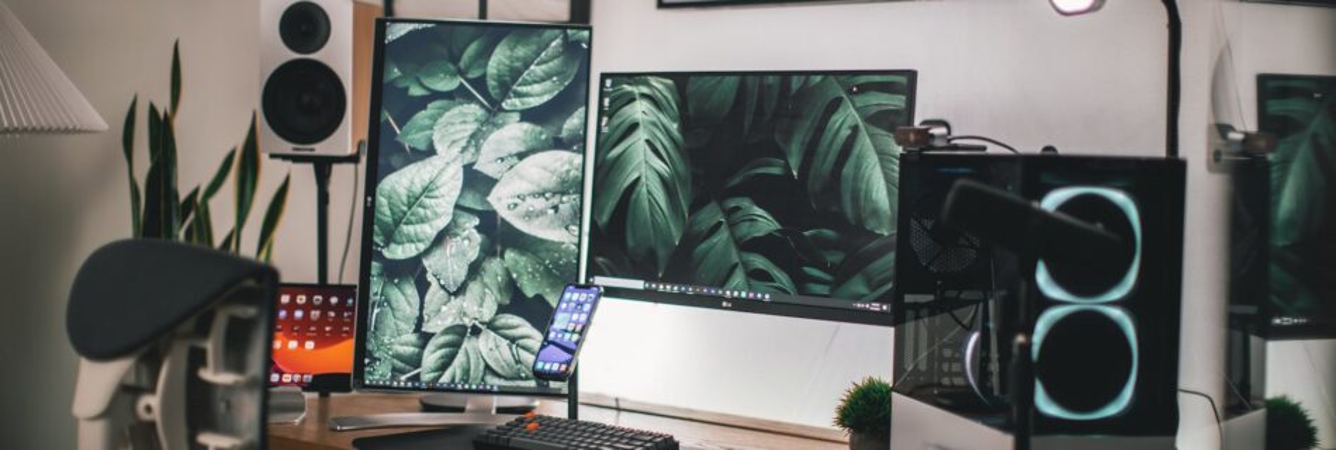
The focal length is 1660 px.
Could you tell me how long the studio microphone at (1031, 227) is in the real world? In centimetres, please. About 18.2 centimetres
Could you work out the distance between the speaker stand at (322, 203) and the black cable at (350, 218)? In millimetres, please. About 166 millimetres
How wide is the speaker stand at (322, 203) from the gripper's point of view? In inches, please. About 5.3 inches
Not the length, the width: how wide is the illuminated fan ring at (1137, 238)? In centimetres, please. About 11.7 centimetres
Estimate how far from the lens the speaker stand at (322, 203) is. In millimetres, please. About 2582 millimetres
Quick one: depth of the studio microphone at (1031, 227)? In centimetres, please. About 160.5 centimetres
